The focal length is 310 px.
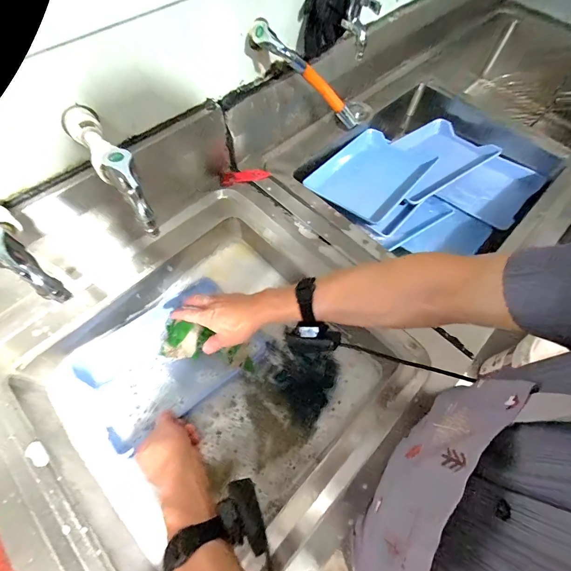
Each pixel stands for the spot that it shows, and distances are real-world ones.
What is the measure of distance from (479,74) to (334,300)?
60.65 inches

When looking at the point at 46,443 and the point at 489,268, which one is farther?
the point at 46,443

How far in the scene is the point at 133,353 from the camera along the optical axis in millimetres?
565

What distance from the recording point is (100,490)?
0.452 metres

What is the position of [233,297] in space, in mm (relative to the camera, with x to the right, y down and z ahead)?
(-80, 19, 467)

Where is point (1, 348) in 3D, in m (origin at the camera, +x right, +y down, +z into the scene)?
(-0.442, 0.098, 0.478)

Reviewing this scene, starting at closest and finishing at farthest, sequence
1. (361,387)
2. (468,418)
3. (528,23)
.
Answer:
(468,418)
(361,387)
(528,23)

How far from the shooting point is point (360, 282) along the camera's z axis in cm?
37.4

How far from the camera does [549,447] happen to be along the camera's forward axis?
19.1 cm

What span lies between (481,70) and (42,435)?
1.856 metres

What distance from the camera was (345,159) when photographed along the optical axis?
0.892 m

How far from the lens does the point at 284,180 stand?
644 millimetres

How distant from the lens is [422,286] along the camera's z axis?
33.8 cm

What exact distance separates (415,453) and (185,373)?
398 mm

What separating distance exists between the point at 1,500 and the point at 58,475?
2.38 inches

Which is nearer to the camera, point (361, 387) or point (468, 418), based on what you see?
point (468, 418)

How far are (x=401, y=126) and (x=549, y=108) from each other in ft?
1.534

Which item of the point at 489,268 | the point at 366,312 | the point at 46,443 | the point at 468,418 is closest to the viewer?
the point at 468,418

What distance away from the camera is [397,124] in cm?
92.1

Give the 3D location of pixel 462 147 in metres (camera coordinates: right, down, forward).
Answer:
(0.469, -0.365, 0.812)

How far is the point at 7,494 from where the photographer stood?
0.385 meters

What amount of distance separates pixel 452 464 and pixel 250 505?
22.4cm
